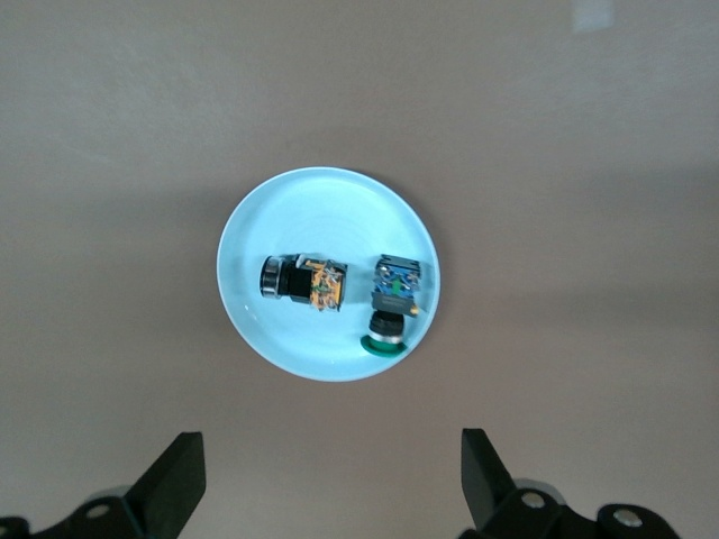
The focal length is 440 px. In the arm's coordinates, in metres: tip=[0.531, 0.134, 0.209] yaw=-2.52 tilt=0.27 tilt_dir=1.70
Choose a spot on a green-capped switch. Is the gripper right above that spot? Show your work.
Green-capped switch: at (392, 303)
Spot straight below the gripper: (380, 277)
Error right in the picture ~ 0.009 m
Error up in the picture ~ -0.021 m
Picture right, in the arm's axes = (cos(yaw), sin(yaw)) = (cos(-2.52), sin(-2.52)) = (-0.813, -0.582)
Picture up, in the arm's axes = (-sin(yaw), cos(yaw)) = (0.582, -0.813)
Move = error right * picture right + error up * picture up = 0.009 * (-0.813, -0.582) + (-0.021) * (0.582, -0.813) = (-0.020, 0.012) m
New position = tip + move = (0.531, 0.134) + (-0.020, 0.012) = (0.511, 0.146) m
Distance to move = sqrt((-0.020)**2 + 0.012**2) = 0.023 m
Lined up (within 0.02 m)? 0.023 >= 0.02, so no
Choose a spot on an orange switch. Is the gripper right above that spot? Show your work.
Orange switch: at (302, 282)
Spot straight below the gripper: (380, 277)
Error right in the picture ~ -0.062 m
Error up in the picture ~ -0.005 m
Picture right, in the arm's axes = (cos(yaw), sin(yaw)) = (cos(-2.52), sin(-2.52)) = (-0.813, -0.582)
Picture up, in the arm's axes = (-sin(yaw), cos(yaw)) = (0.582, -0.813)
Move = error right * picture right + error up * picture up = -0.062 * (-0.813, -0.582) + (-0.005) * (0.582, -0.813) = (0.047, 0.040) m
New position = tip + move = (0.531, 0.134) + (0.047, 0.040) = (0.578, 0.174) m
Distance to move = sqrt(0.047**2 + 0.040**2) = 0.062 m
Lined up (within 0.02 m)? 0.062 >= 0.02, so no
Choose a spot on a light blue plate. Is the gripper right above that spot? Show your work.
Light blue plate: at (326, 202)
Spot straight below the gripper: (380, 277)
Error right in the picture ~ -0.045 m
Error up in the picture ~ 0.053 m
Picture right, in the arm's axes = (cos(yaw), sin(yaw)) = (cos(-2.52), sin(-2.52)) = (-0.813, -0.582)
Picture up, in the arm's axes = (-sin(yaw), cos(yaw)) = (0.582, -0.813)
Move = error right * picture right + error up * picture up = -0.045 * (-0.813, -0.582) + 0.053 * (0.582, -0.813) = (0.067, -0.017) m
New position = tip + move = (0.531, 0.134) + (0.067, -0.017) = (0.598, 0.117) m
Distance to move = sqrt(0.067**2 + (-0.017)**2) = 0.069 m
Lined up (within 0.02 m)? 0.069 >= 0.02, so no
